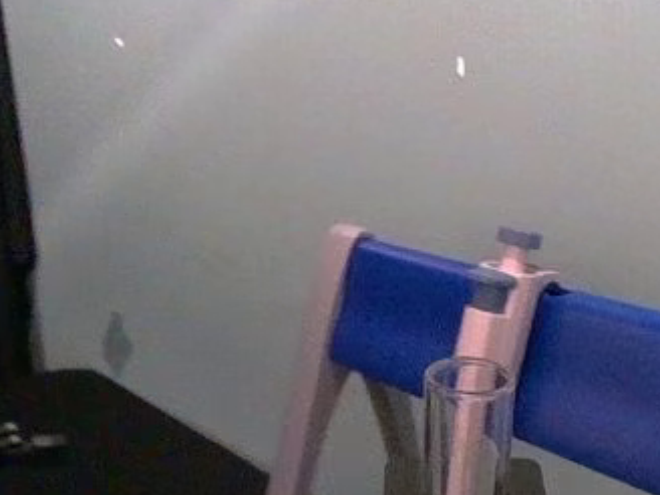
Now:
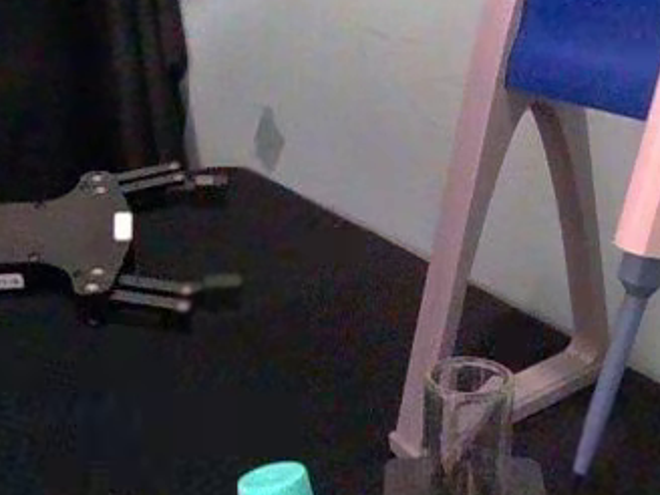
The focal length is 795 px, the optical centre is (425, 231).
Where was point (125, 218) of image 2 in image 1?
out of view
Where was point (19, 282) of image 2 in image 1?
out of view
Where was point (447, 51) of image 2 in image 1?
[289, 283]
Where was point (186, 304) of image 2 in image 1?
out of view
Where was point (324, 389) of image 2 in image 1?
out of view
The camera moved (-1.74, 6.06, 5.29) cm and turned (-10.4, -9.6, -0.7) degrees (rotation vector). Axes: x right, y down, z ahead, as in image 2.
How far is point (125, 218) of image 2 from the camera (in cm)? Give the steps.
Same point in image 1: out of view, so can't triangulate
Depth by eye ≈ 40.3 cm
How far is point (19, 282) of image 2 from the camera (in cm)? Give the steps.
Same point in image 1: out of view, so can't triangulate
Depth by eye ≈ 37.8 cm
